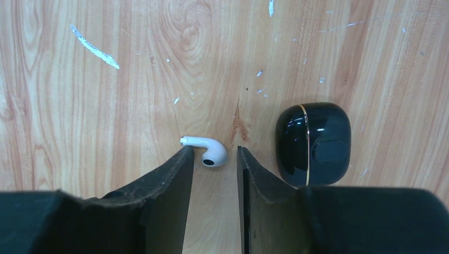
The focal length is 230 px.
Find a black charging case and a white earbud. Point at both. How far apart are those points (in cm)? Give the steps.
Black charging case: at (312, 124), depth: about 12.7 cm
White earbud: at (214, 158), depth: about 14.9 cm
Gap in the image plane: about 6.0 cm
Depth gap = 14.9 - 12.7 = 2.2 cm
Distance = sqrt(gap in the image plane^2 + depth gap^2) = sqrt(6.0^2 + 2.2^2) = 6.4 cm
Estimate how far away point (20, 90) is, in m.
0.138
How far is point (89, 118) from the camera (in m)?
0.144
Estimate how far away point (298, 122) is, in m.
0.129
